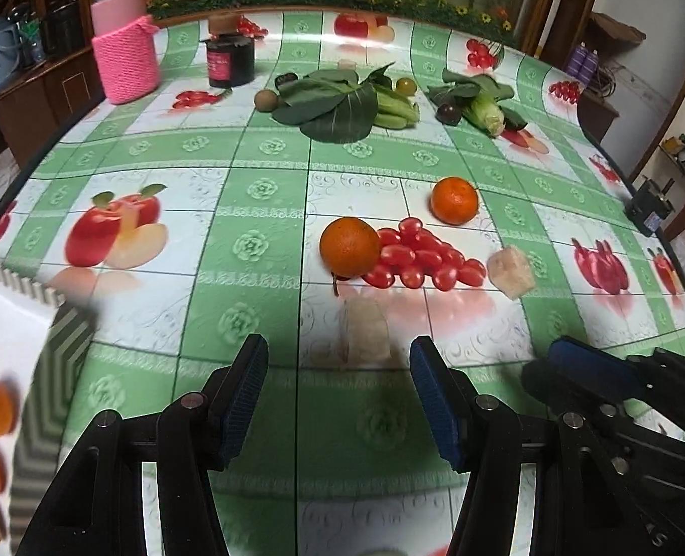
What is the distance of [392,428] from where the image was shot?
0.127 m

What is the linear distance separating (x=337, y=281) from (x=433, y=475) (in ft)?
0.362

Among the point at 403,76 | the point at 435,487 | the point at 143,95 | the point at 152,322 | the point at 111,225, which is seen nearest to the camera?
the point at 435,487

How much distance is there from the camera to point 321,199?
0.648 ft

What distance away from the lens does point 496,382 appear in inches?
5.63

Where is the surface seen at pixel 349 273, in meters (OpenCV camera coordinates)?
(0.004, -0.002, 0.156)

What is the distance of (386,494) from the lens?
10.9cm

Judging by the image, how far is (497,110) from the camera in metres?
0.274

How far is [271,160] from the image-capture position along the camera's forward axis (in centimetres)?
21.6

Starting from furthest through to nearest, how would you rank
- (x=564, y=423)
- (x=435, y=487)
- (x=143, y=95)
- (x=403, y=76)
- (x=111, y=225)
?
1. (x=403, y=76)
2. (x=143, y=95)
3. (x=111, y=225)
4. (x=435, y=487)
5. (x=564, y=423)

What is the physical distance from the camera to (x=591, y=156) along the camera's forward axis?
35.1 cm

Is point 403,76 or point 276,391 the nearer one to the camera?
point 276,391

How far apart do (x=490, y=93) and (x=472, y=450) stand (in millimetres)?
373

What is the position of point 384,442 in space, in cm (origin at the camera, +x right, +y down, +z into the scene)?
(1.9, 7.3, 12.2)

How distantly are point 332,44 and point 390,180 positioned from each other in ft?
1.017

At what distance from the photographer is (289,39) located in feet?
1.160

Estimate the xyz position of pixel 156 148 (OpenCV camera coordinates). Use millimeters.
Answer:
(-160, -111, 215)

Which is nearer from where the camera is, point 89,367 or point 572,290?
point 89,367

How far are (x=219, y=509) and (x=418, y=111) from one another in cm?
32.4

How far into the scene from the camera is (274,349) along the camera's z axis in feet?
0.462

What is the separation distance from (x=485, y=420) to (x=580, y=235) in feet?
0.829

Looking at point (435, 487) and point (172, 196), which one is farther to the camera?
point (172, 196)

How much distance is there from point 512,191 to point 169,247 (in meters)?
0.272
